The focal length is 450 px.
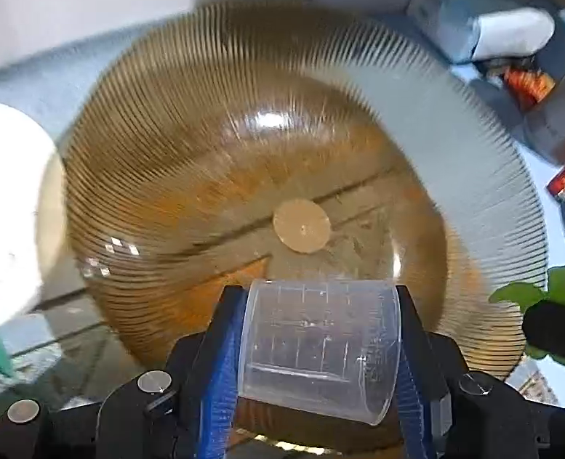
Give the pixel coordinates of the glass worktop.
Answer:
(556,219)

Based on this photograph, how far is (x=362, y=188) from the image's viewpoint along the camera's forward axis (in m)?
0.308

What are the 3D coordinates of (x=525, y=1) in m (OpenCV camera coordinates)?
(0.285, -0.264, 0.419)

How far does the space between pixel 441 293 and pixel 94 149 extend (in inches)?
9.02

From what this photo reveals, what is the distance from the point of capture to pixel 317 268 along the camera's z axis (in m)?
0.272

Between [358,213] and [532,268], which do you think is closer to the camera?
[532,268]

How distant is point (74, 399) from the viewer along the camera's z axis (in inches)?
8.00

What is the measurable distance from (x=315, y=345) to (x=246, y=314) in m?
0.019

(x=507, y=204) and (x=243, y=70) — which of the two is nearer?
(x=507, y=204)

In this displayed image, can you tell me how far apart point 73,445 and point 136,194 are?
0.201m

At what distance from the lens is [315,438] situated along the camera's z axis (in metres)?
0.169

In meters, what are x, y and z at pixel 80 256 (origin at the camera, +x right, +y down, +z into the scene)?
(-0.082, 0.012, 0.169)

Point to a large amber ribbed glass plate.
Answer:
[187, 134]

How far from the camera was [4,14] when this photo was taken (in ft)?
0.725

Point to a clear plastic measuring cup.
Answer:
(323, 349)

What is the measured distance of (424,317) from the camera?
274mm

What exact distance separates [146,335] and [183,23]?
0.574 ft

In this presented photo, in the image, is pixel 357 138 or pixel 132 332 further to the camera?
pixel 357 138

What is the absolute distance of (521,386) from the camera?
26.9cm

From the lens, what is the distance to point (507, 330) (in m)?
0.225
